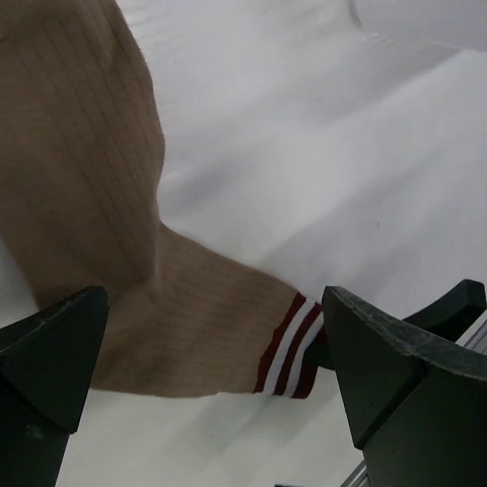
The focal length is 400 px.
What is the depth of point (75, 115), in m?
0.145
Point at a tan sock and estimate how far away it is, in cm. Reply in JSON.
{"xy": [26, 93], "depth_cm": 13.7}
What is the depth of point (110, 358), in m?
0.185
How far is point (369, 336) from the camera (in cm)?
10.2
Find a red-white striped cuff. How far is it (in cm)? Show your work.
Position in the image: (285, 374)
Edges: (282, 395), (302, 296)
Size in pixels = √((302 − 282)² + (395 − 296)²) = 101 px
True size ≈ 7.3 cm
Distance = focal length × true size / size in pixels = 400 × 7.3 / 101 = 28.9 cm
